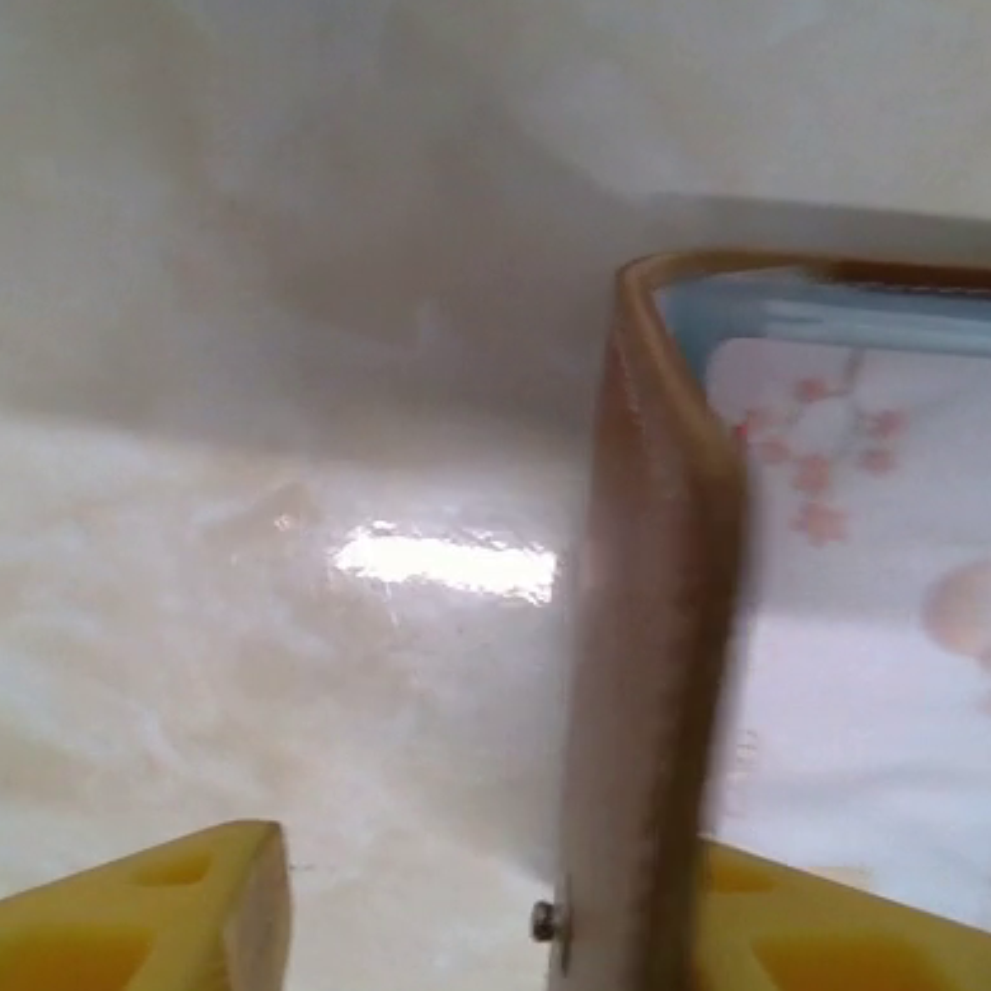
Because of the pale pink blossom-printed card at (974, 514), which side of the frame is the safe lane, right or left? left
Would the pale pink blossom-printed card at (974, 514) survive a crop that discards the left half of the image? yes
